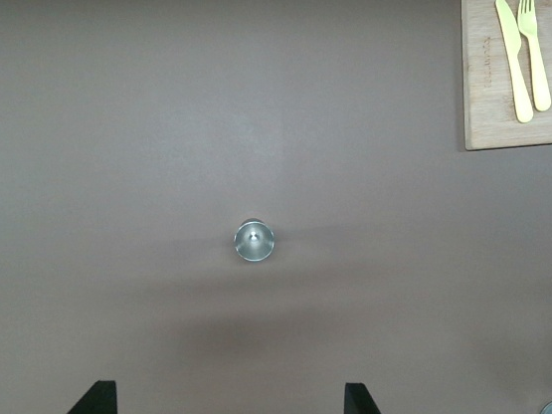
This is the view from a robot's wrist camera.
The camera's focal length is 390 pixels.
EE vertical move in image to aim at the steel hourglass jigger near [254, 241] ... Up
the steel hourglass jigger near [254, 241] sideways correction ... Right 0.5 centimeters
